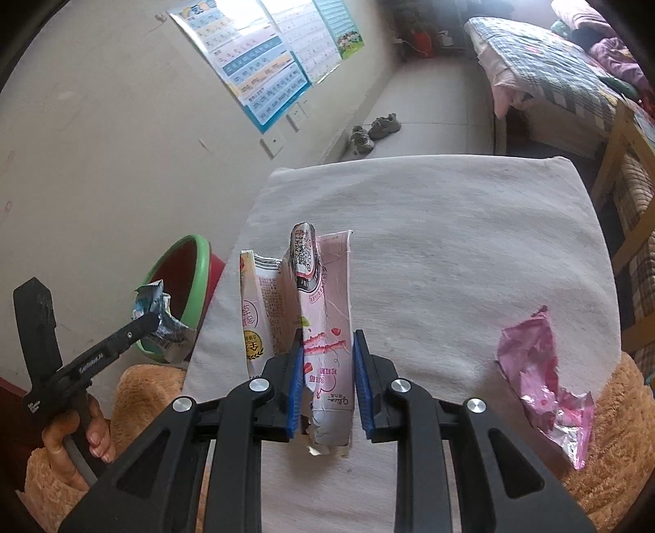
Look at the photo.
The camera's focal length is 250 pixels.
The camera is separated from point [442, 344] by 20.9cm.
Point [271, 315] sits 12.1cm from the camera.
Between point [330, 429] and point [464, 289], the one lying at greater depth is point [464, 289].
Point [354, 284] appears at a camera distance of 27.5cm.
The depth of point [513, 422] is 14.5cm.
